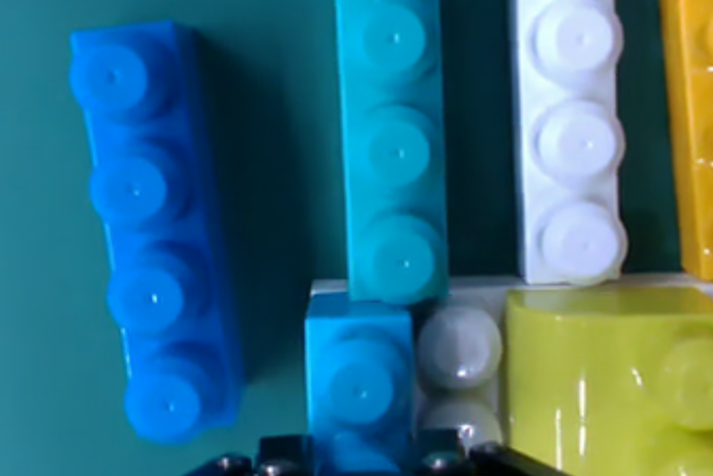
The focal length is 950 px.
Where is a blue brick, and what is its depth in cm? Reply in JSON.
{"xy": [134, 68], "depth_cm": 26.6}
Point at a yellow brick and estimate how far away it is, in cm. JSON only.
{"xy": [627, 367], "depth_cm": 27.3}
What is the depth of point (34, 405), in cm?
33.6
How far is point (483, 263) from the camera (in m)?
0.33
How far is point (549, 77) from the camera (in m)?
0.30
